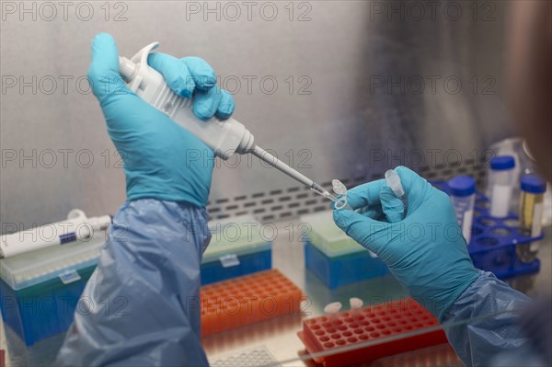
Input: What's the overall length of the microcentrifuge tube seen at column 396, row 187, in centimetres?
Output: Probably 4.5 cm.
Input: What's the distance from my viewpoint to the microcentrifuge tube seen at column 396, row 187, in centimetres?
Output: Looks like 93.4 cm.
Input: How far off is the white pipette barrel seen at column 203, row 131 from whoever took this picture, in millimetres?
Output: The white pipette barrel seen at column 203, row 131 sits about 896 mm away.
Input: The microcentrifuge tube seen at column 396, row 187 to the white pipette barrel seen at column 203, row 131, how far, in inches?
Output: approx 7.5 in
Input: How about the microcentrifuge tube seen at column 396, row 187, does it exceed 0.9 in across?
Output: No
